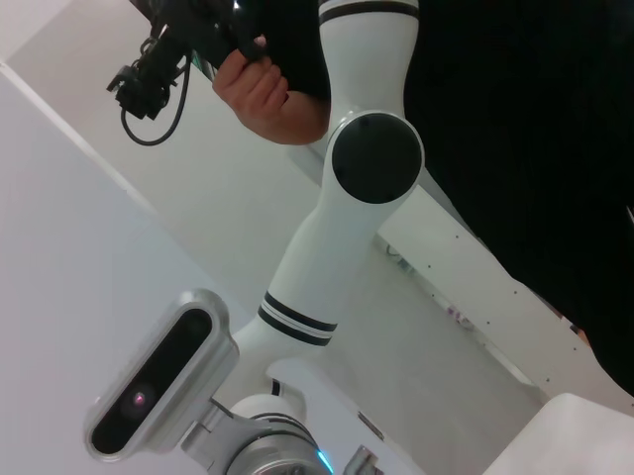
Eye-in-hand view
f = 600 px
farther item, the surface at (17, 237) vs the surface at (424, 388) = The surface at (424, 388).
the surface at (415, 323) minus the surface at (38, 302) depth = 1242 millimetres.
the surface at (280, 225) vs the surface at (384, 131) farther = The surface at (280, 225).
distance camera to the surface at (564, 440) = 650 millimetres.
